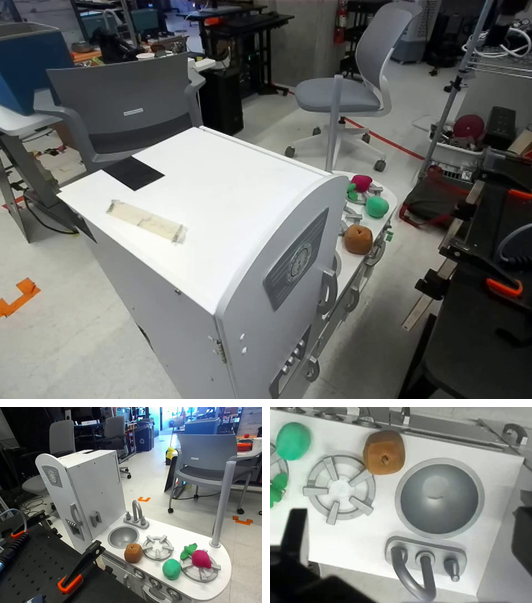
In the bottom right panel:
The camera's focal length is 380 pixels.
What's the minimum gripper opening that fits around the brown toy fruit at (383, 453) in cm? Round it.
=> 8 centimeters
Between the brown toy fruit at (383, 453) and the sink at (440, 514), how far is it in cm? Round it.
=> 19 centimeters
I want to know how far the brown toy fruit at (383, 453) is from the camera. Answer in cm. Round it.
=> 65 centimeters
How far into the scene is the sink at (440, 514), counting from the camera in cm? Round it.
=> 74 centimeters
